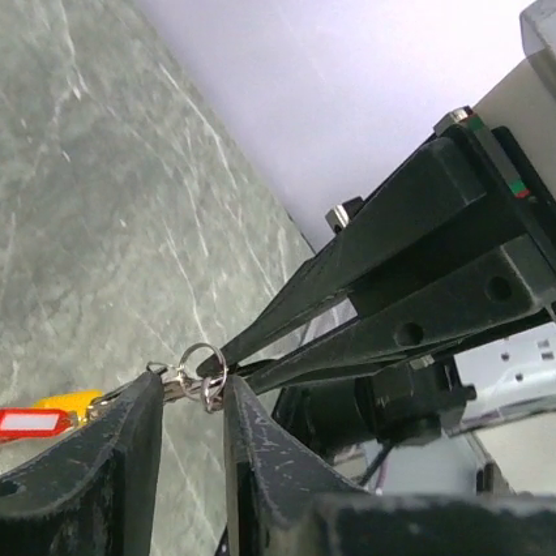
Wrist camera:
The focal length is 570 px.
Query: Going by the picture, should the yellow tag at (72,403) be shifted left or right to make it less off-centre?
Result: right
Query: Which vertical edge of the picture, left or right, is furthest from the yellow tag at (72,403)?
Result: right
